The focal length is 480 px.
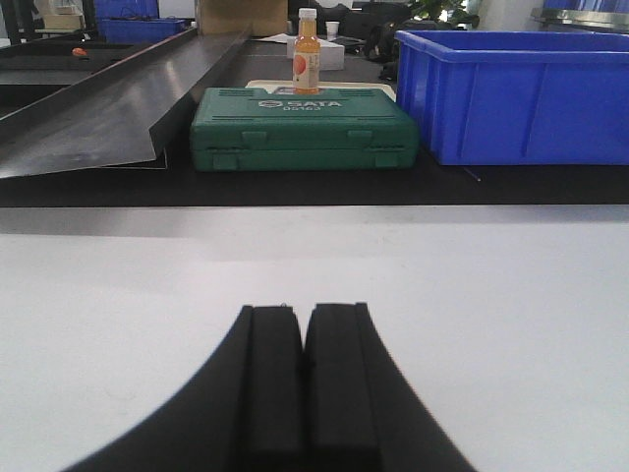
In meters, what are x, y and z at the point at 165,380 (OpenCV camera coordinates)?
(-0.113, 0.136, 0.396)

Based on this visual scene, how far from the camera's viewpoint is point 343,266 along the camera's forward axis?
564mm

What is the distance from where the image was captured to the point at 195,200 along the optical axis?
70.9 centimetres

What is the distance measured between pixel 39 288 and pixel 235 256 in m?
0.208

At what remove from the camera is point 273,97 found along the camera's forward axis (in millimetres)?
862

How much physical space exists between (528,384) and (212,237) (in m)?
0.390

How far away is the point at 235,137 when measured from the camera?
2.316 feet

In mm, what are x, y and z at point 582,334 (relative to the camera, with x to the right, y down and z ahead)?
(260, 115, 461)

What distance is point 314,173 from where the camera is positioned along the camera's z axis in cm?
74.0

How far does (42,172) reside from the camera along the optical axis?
24.48 inches

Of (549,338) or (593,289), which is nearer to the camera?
(549,338)

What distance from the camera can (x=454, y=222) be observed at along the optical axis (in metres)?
0.677

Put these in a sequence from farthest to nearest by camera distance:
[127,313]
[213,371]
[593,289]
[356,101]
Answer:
1. [356,101]
2. [593,289]
3. [127,313]
4. [213,371]

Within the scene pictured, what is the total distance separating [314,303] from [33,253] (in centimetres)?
34.0

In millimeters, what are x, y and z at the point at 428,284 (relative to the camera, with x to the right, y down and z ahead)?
(136, 79, 535)

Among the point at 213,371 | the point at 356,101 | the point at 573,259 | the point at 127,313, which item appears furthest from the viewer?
the point at 356,101

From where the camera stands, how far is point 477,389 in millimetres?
396

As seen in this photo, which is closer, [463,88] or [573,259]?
[573,259]

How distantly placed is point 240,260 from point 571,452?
1.205ft

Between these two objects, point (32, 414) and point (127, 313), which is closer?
point (32, 414)

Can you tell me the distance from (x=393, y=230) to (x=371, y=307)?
0.180m

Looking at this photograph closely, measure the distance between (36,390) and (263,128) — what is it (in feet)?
1.459

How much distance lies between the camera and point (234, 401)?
0.263 ft
